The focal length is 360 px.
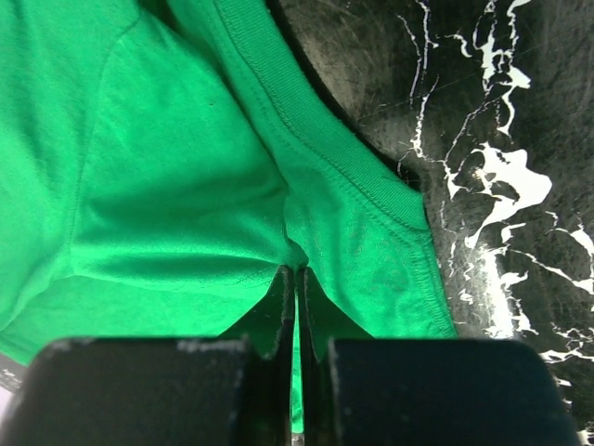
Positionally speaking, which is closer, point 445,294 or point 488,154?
point 488,154

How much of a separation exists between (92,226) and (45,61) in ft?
0.289

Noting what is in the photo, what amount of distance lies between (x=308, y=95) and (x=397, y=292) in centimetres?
11.8

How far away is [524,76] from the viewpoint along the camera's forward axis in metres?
0.129

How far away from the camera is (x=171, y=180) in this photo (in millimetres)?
188

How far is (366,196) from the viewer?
172 mm

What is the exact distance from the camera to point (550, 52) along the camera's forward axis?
0.122 m

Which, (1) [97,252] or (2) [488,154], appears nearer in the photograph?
(2) [488,154]

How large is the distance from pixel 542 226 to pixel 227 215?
0.151 m

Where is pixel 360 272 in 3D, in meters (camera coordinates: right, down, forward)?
(0.034, 0.026, 0.206)

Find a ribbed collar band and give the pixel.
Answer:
[325,139]

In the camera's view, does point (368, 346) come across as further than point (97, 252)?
No

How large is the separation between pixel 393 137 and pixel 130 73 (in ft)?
0.382

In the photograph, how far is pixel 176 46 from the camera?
5.69 inches

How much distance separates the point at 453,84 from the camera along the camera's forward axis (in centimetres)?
13.7

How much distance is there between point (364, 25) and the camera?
0.131 metres

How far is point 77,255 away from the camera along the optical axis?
0.219 meters

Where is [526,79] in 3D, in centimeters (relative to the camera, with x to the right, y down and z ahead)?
(8.1, -5.3, 12.9)
